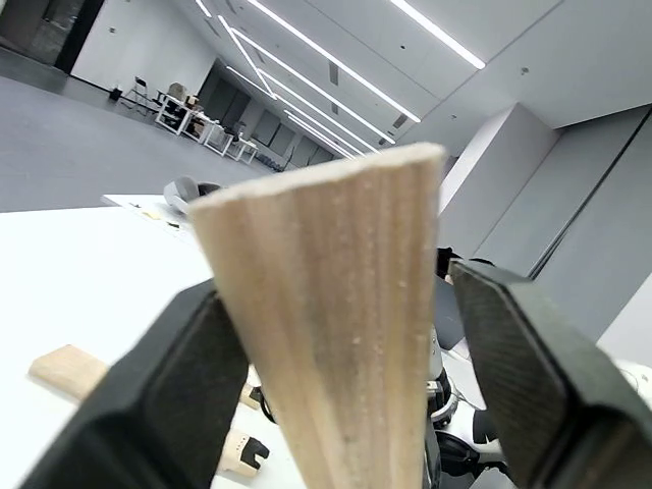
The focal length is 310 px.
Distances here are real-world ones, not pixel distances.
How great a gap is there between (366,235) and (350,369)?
3.4cm

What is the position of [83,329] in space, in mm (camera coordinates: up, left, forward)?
(-80, 299, 354)

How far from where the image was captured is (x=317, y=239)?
2.48 inches

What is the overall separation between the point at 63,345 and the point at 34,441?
0.370 ft

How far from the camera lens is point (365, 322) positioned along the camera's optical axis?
0.071m

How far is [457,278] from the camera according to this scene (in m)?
0.090

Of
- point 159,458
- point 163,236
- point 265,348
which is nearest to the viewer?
point 159,458

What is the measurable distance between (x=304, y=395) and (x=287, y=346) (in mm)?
15

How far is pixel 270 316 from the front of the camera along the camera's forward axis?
0.231 feet

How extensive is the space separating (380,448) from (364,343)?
4.2 cm

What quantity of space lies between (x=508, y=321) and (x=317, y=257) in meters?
0.042

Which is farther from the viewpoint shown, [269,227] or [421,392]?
[421,392]

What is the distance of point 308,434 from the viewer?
86mm

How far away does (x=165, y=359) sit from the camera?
0.189ft

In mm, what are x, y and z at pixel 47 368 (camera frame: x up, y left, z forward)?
(-100, 273, 283)

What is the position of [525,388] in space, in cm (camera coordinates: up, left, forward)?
(-2.4, -3.4, 5.9)

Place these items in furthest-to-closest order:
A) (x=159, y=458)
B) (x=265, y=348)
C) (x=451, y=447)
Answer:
(x=451, y=447) > (x=265, y=348) > (x=159, y=458)

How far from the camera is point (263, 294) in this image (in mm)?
68

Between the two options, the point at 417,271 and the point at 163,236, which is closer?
the point at 417,271

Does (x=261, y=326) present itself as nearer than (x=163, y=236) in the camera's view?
Yes

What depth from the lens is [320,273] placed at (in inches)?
2.56

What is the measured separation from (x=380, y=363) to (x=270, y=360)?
2.7 cm

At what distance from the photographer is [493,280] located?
0.073m
